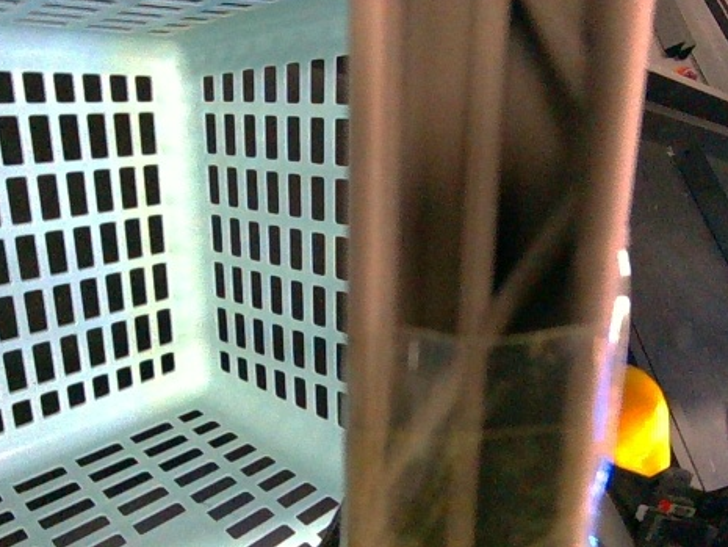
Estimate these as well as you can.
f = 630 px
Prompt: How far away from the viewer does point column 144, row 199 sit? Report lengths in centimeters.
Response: 32.7

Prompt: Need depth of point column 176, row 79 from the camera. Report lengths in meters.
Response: 0.321

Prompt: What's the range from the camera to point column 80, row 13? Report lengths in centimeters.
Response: 23.7

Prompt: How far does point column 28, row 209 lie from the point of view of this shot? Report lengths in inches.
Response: 11.1

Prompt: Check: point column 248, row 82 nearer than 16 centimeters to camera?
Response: no

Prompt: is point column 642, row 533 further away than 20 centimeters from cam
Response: yes

